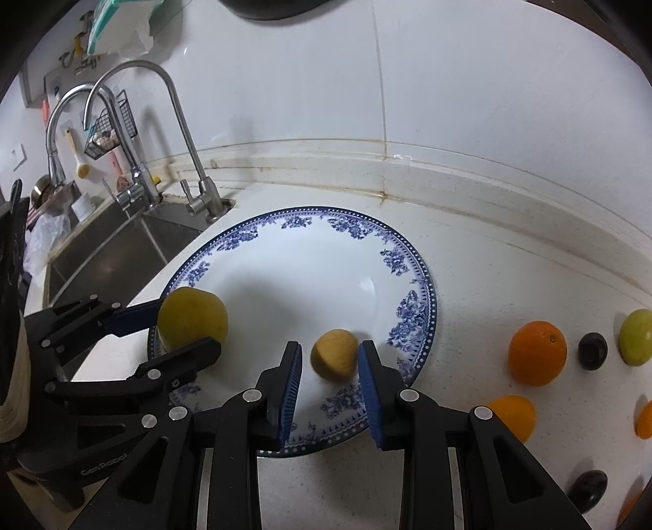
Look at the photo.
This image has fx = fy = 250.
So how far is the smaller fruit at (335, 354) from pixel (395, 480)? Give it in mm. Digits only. 76
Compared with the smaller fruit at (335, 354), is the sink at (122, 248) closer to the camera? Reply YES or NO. NO
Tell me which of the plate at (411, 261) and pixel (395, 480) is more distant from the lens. plate at (411, 261)
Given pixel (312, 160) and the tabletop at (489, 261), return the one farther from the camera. pixel (312, 160)
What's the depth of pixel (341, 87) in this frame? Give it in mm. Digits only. 210
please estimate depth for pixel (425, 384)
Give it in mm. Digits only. 128
